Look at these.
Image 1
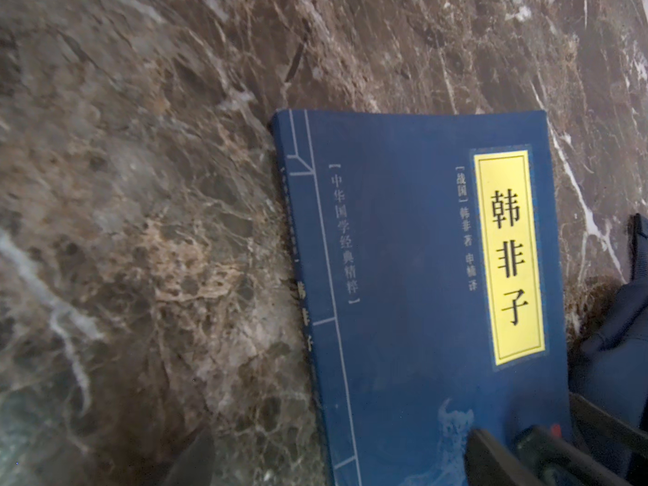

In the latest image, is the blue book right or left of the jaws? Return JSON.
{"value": "right"}

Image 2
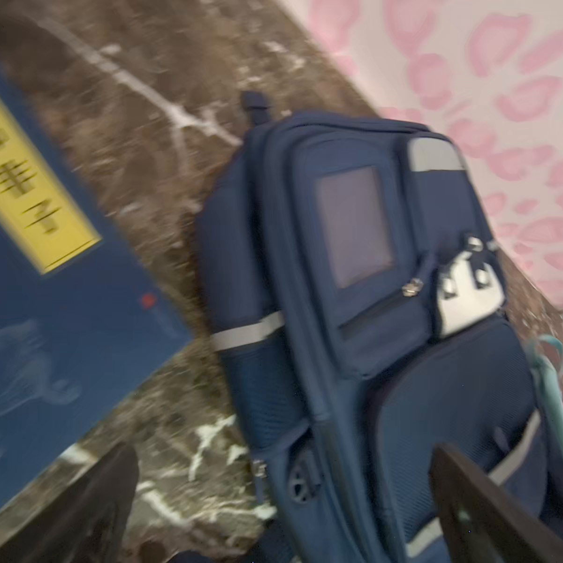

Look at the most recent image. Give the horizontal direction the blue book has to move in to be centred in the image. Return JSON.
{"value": "right"}

